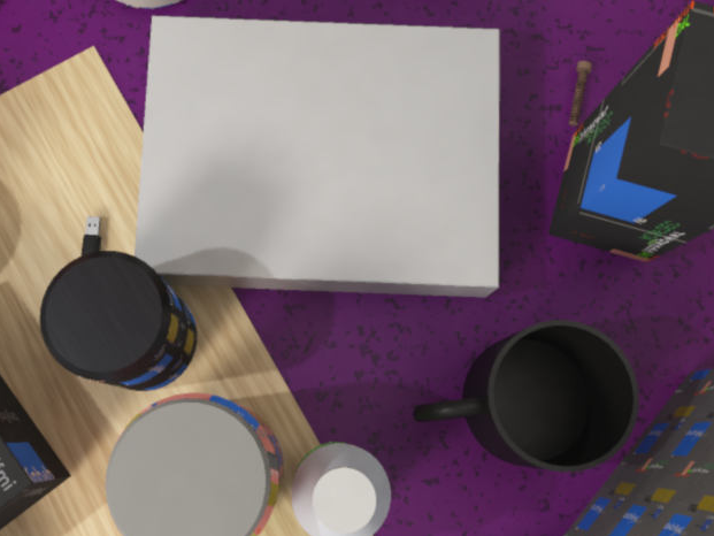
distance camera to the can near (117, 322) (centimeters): 45.1
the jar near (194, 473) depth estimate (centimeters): 41.8
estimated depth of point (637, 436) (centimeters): 58.0
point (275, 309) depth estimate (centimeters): 58.1
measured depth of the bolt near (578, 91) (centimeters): 61.1
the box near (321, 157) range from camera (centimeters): 55.5
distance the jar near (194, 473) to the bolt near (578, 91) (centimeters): 36.0
